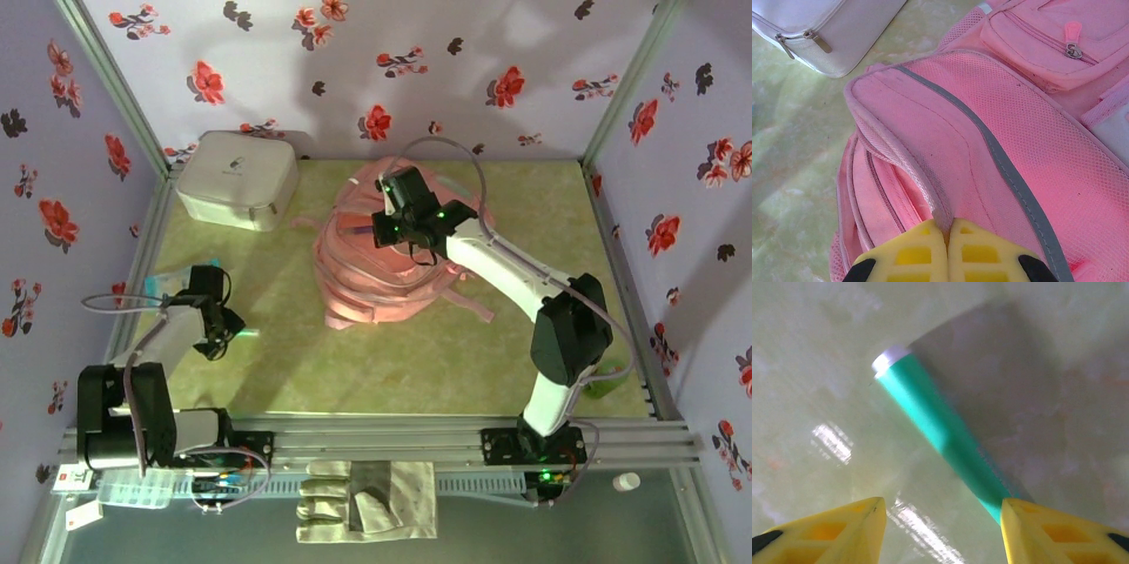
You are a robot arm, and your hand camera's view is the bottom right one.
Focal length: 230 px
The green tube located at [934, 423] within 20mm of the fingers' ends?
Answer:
Nope
